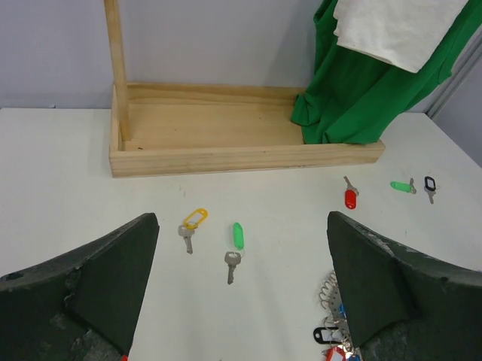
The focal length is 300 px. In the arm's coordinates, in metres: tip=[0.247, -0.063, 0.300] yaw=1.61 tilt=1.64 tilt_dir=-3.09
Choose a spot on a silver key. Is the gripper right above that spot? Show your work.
Silver key: pixel (233, 257)
Spot straight below the gripper: (201, 358)
Error right in the picture ≈ 0.035 m
Error up in the picture ≈ 0.139 m
Picture right, in the arm's axes = (cos(yaw), sin(yaw)) = (cos(1.61), sin(1.61)) = (-0.039, 0.999)
Picture up, in the arm's axes = (-sin(yaw), cos(yaw)) = (-0.999, -0.039)
Move = error right * picture right + error up * picture up = 0.035 * (-0.039, 0.999) + 0.139 * (-0.999, -0.039) = (-0.140, 0.030) m
Goal = tip + move = (0.247, -0.063) + (-0.140, 0.030) = (0.107, -0.033) m
Distance to move = sqrt((-0.140)^2 + 0.030^2) = 0.143 m
Lined up (within 0.02 m)? 0.143 >= 0.02, so no
